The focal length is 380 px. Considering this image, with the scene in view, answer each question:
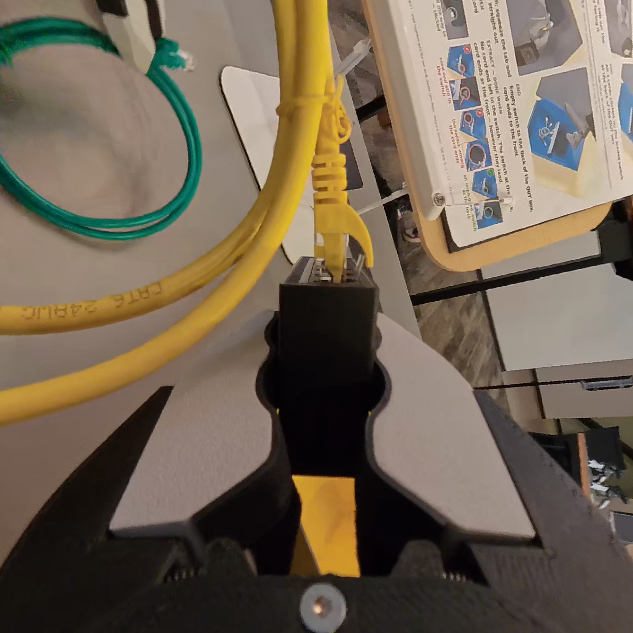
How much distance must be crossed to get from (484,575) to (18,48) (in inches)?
13.04

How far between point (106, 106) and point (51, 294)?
6.23 inches

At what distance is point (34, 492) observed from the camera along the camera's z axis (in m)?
0.213

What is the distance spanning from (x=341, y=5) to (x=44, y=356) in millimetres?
3078

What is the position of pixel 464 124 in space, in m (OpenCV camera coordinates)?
(0.145, -0.185, 0.388)

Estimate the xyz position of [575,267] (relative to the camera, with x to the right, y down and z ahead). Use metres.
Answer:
(1.227, -0.223, 1.817)

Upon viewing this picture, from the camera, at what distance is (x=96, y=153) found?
291 mm

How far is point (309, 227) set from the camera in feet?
1.647

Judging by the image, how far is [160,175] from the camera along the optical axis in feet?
1.096

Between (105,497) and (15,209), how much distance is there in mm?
249

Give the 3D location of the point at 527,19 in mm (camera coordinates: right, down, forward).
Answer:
(207, -288, 396)

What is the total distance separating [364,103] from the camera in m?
2.599

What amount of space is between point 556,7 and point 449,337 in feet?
10.163

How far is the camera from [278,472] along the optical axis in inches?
2.84

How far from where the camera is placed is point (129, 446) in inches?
2.92

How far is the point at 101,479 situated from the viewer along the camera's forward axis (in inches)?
2.66

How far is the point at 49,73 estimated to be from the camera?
27.8 centimetres
